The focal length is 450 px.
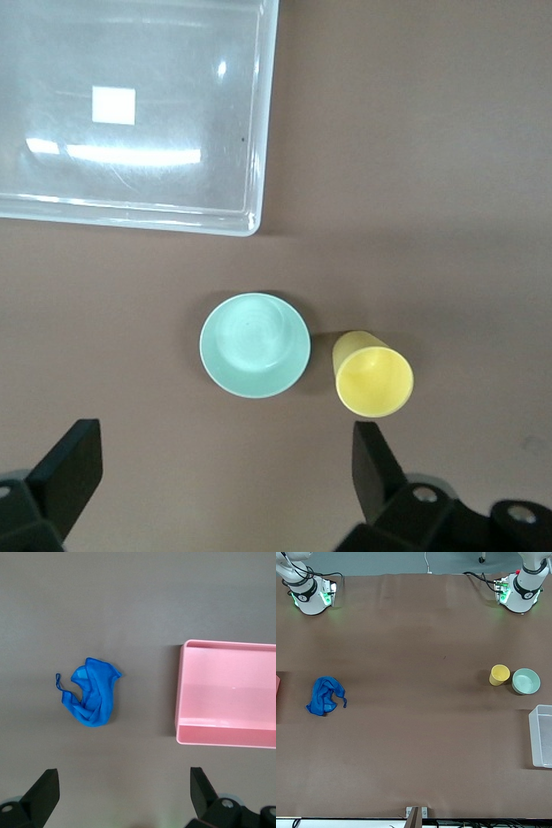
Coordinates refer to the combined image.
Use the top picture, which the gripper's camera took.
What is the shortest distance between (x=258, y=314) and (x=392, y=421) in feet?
0.71

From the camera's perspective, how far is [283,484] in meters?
0.56

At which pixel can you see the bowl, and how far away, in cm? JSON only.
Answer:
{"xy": [253, 347], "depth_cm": 52.6}

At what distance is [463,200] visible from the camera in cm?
50.5

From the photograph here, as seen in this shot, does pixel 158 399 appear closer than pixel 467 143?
No

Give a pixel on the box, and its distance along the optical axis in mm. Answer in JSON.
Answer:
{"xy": [262, 128], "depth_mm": 392}

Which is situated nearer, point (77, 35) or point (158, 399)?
point (77, 35)

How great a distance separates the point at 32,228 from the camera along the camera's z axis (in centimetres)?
48.6

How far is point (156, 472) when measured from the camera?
552 millimetres

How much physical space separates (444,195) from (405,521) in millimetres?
459

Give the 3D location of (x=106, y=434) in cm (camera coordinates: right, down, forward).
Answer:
(-21.0, 19.8, 53.9)

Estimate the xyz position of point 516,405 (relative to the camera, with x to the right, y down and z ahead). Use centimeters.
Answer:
(29.6, 15.9, 55.7)

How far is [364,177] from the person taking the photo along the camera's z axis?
0.49 m

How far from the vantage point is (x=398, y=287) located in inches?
20.53

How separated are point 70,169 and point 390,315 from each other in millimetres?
397

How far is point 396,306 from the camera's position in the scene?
526 millimetres

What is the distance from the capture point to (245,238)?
0.50m

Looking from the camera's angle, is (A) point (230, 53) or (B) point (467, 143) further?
(B) point (467, 143)

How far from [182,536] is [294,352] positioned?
11.72 inches

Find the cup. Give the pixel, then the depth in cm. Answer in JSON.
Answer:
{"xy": [374, 375], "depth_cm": 49.2}
